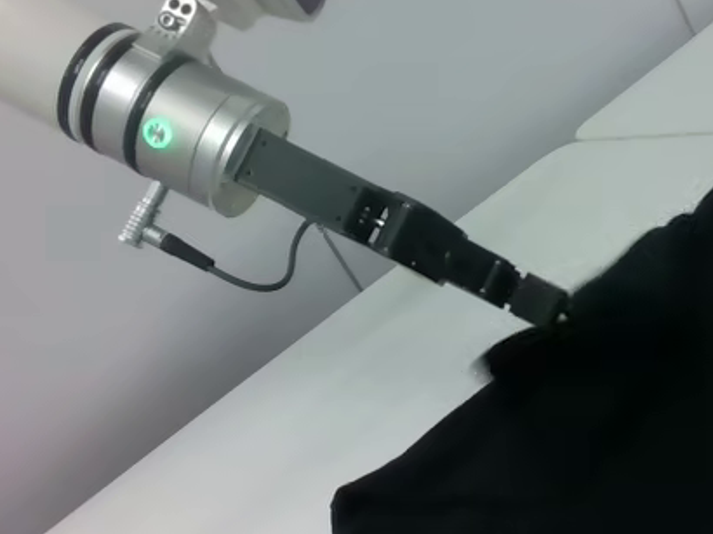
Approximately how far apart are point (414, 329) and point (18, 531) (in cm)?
37.0

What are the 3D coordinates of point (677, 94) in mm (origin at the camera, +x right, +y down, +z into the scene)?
(252, -136, 811)

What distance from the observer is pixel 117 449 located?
863mm

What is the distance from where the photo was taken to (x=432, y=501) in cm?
48.2

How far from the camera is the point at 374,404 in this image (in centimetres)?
63.2

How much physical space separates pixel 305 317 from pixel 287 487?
0.31 metres

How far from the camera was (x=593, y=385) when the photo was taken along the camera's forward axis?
487 millimetres

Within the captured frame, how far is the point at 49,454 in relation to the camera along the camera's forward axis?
85.1cm

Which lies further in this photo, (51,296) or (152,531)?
(51,296)

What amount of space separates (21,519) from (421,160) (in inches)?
16.87

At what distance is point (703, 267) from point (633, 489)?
0.539 feet

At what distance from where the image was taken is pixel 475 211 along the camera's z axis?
856mm

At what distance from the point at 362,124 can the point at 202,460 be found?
12.65 inches

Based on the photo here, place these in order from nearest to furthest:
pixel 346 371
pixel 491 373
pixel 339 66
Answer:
1. pixel 491 373
2. pixel 346 371
3. pixel 339 66

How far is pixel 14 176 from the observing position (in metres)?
0.81

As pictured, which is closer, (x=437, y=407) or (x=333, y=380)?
(x=437, y=407)

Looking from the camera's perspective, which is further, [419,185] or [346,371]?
[419,185]

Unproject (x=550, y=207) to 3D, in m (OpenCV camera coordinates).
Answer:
(0.142, -0.043, 0.760)

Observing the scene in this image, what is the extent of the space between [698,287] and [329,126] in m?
0.44

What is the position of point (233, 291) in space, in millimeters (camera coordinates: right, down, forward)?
(-100, 20, 879)

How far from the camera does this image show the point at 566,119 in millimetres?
939

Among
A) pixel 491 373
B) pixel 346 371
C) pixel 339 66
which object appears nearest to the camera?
pixel 491 373

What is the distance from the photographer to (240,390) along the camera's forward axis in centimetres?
79.6
